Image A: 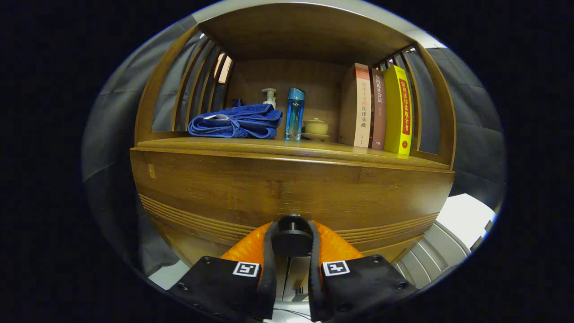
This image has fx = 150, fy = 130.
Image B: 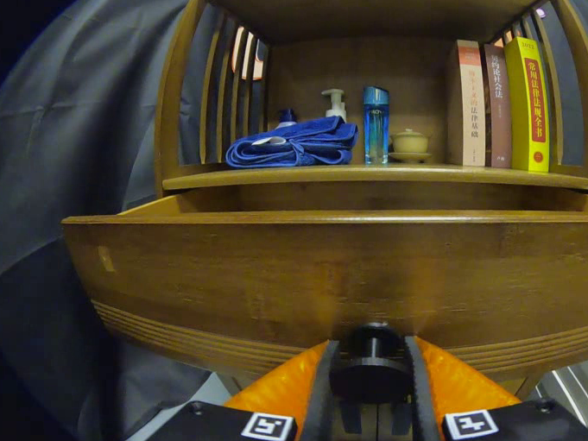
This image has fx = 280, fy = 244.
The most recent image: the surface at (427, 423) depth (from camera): 2.2 in
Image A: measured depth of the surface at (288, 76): 17.1 in
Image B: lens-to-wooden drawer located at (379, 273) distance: 5.2 in
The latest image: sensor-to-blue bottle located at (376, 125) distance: 20.8 in
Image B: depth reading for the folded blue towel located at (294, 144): 14.8 in
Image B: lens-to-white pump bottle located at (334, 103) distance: 22.0 in
